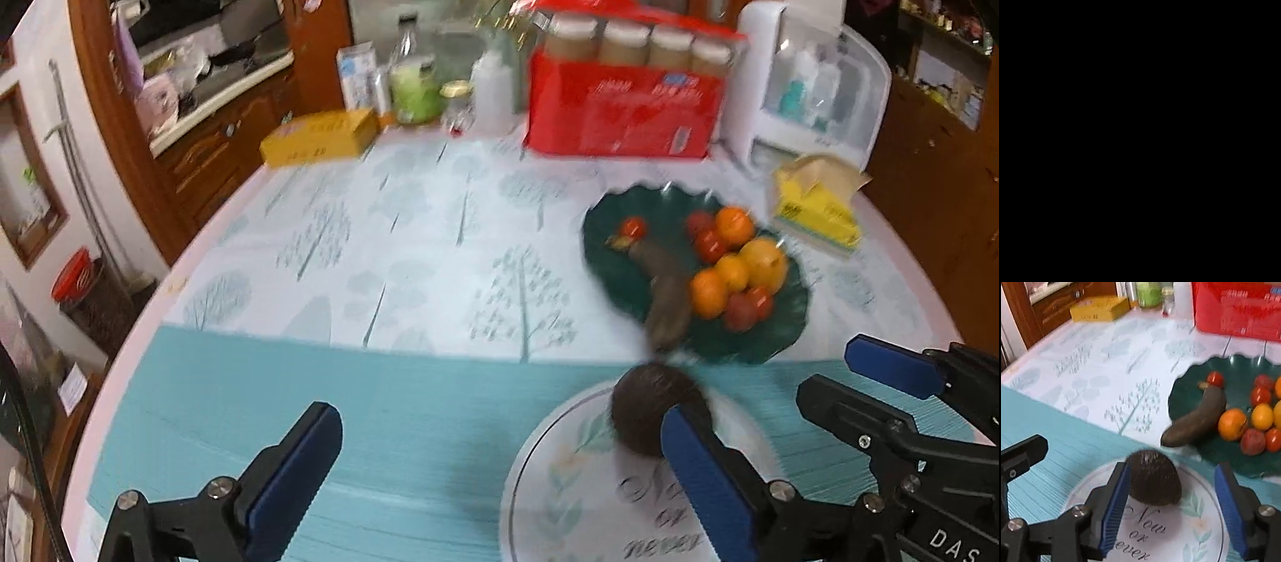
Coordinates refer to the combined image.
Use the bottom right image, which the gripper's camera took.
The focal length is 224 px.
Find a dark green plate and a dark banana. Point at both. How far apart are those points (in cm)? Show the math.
Dark green plate: at (1245, 469), depth ≈ 24.8 cm
Dark banana: at (1197, 419), depth ≈ 26.6 cm
Gap in the image plane ≈ 8.1 cm
Depth gap = 26.6 - 24.8 = 1.8 cm
Total distance = sqrt(gap in the image plane^2 + depth gap^2) = sqrt(8.1^2 + 1.8^2) = 8.3 cm
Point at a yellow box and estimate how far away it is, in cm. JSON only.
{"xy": [1100, 308], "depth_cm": 59.6}
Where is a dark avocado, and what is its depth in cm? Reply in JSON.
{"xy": [1155, 477], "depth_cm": 21.6}
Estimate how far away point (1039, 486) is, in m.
0.27
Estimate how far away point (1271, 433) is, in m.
0.27
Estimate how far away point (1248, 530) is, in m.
0.07
